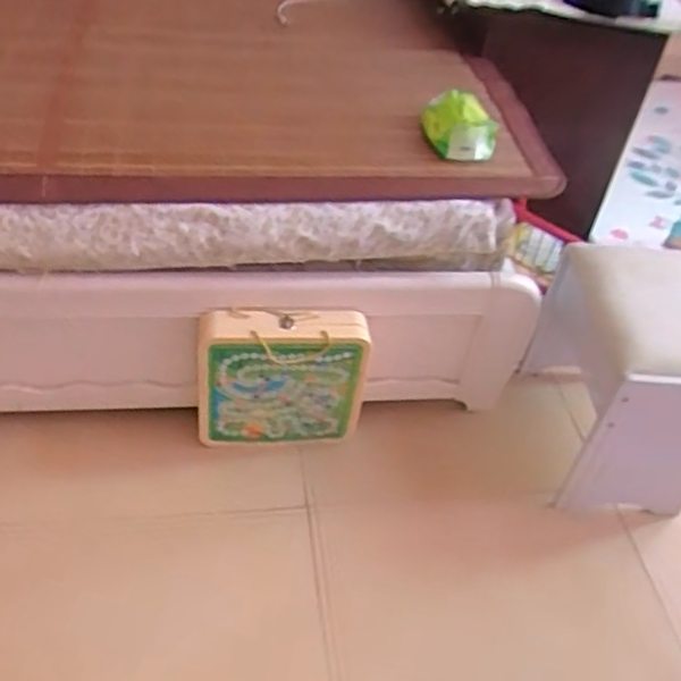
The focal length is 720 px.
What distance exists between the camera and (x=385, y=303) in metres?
1.352

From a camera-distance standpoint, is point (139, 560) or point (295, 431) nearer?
point (139, 560)

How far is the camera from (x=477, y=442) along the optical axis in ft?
5.042

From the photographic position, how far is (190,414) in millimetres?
1457

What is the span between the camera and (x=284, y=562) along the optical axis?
1303 millimetres

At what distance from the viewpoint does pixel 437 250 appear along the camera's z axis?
1344 mm

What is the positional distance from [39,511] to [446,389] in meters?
0.846

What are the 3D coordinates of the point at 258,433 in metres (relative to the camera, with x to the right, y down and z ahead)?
(-0.164, 0.184, 1.435)

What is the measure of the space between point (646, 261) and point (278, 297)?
0.757m

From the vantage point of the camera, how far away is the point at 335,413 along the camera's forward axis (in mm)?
1424

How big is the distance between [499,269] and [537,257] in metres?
0.370

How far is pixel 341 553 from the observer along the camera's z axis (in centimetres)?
133.2

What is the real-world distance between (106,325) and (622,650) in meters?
1.049

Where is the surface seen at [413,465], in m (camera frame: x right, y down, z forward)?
(0.151, 0.259, 1.487)

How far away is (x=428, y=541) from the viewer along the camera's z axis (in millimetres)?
1369

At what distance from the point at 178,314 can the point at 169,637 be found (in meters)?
0.548

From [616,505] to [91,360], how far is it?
1063mm

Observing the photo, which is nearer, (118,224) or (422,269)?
(118,224)

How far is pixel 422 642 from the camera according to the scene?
3.991 ft

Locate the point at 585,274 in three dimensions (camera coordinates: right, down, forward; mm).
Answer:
(506, -137, 1491)

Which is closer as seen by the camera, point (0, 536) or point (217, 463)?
point (0, 536)
